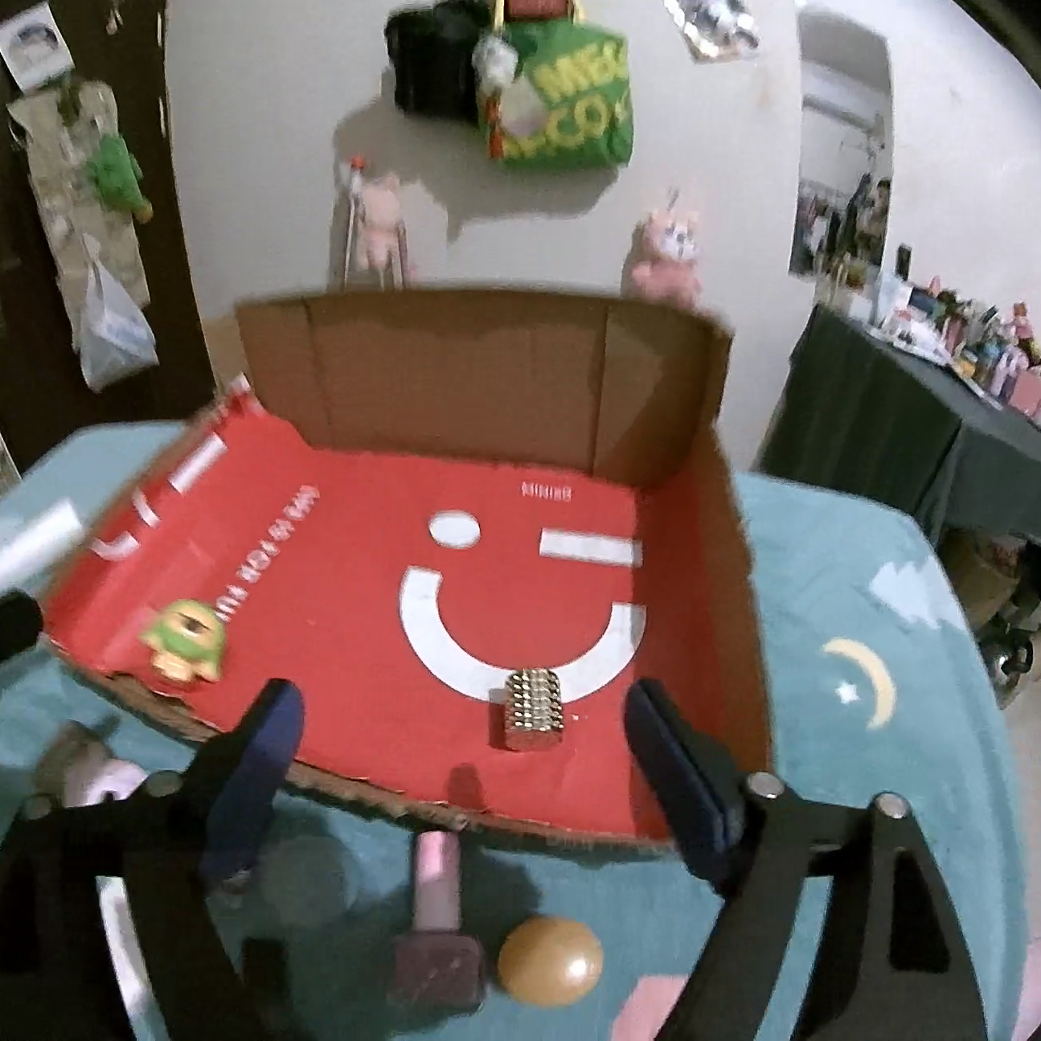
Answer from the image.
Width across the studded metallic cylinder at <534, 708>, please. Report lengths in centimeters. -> 2.4 cm
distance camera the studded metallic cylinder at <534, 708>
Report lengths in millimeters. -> 199 mm
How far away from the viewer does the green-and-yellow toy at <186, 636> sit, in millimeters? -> 218 mm
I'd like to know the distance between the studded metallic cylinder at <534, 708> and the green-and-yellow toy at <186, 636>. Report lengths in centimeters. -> 17.2 cm
